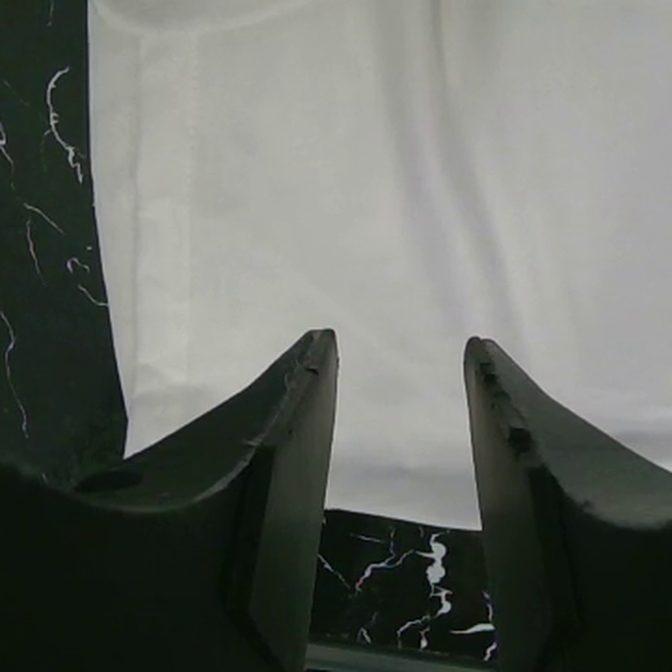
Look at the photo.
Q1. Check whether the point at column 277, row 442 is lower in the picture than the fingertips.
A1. yes

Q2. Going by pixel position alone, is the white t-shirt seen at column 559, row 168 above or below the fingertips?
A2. above

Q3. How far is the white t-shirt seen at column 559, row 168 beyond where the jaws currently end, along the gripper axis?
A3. 9.0 cm

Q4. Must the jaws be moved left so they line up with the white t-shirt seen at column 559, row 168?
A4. no

